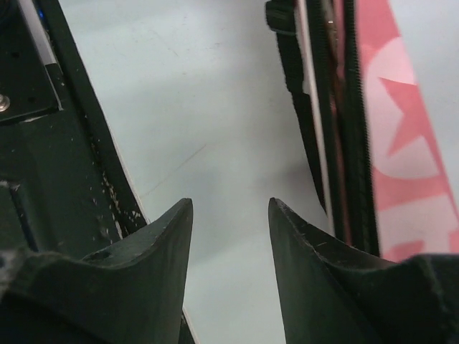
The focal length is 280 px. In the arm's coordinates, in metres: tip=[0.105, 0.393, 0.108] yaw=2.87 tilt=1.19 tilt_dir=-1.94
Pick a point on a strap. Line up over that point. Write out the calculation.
Strap: pixel (281, 26)
Spot straight below the gripper: (202, 220)
Offset right in the image ≈ 0.032 m
Offset up in the image ≈ 0.111 m
Image right, in the arm's axes = (cos(yaw), sin(yaw)) = (cos(2.87), sin(2.87)) = (-0.963, 0.268)
Image up, in the arm's axes = (-sin(yaw), cos(yaw)) = (-0.268, -0.963)
Move = offset right × image right + offset up × image up = 0.032 × (-0.963, 0.268) + 0.111 × (-0.268, -0.963) = (-0.061, -0.098) m
Target = tip + move = (0.105, 0.393) + (-0.061, -0.098) = (0.044, 0.295) m
Distance to move = √((-0.061)² + (-0.098)²) = 0.115 m
Lined up already (within 0.02 m)? 0.115 ≥ 0.02, so no
